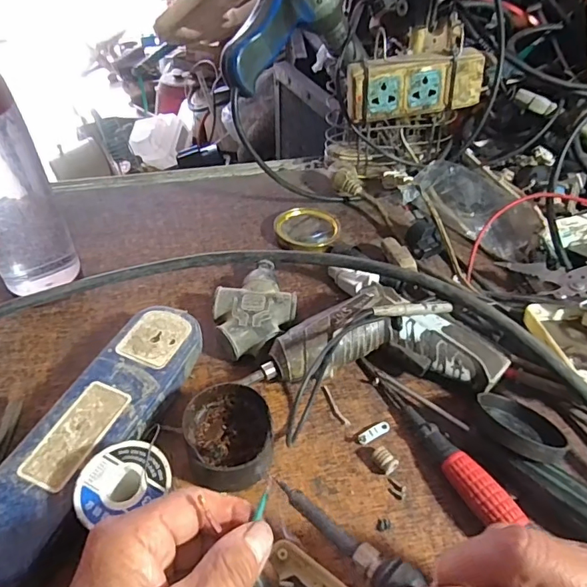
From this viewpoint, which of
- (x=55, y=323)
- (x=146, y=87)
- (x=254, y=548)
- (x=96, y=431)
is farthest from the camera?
(x=146, y=87)

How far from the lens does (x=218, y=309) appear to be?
391 millimetres

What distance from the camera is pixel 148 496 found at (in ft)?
0.856

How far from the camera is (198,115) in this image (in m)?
1.957

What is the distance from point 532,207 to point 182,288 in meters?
0.348

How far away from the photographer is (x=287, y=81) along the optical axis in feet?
3.220

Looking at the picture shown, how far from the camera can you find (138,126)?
1844 mm

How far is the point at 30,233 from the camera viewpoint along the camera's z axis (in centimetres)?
36.9

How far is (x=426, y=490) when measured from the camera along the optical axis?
0.318 meters

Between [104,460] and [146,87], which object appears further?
[146,87]

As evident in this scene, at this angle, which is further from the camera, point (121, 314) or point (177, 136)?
point (177, 136)

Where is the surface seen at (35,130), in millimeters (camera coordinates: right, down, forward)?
(-1258, -793, 2253)

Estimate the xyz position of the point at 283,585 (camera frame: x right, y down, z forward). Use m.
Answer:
(-0.005, 0.153, 0.252)

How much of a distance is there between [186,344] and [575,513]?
0.273 meters

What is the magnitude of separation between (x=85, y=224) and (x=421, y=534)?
1.406 ft

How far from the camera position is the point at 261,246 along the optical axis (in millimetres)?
488

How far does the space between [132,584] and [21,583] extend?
94 millimetres

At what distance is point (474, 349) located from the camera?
35.5cm

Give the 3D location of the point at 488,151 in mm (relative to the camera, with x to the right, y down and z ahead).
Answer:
(223, -163, 550)

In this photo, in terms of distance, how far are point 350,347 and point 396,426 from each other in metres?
0.065

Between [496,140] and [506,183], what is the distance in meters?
0.094

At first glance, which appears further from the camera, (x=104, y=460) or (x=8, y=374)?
(x=8, y=374)

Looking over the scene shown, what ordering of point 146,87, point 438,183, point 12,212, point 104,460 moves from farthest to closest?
point 146,87
point 438,183
point 12,212
point 104,460
